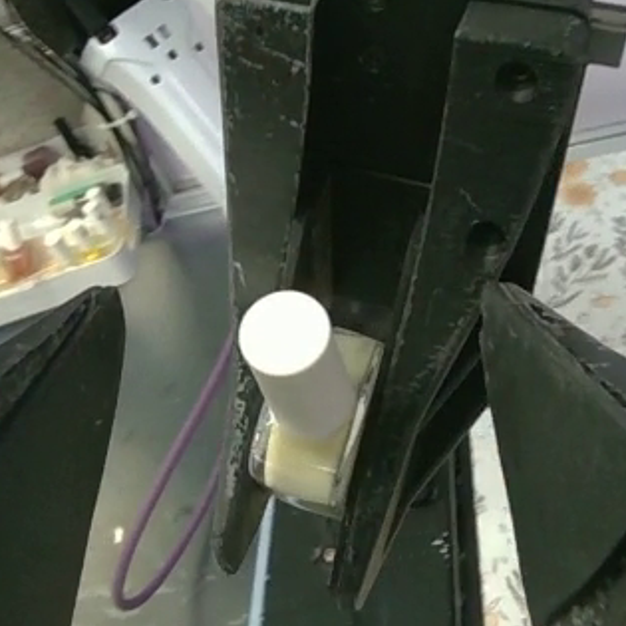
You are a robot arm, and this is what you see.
The distance from the camera to the white cap seen at (287, 348) is fifteen centimetres.
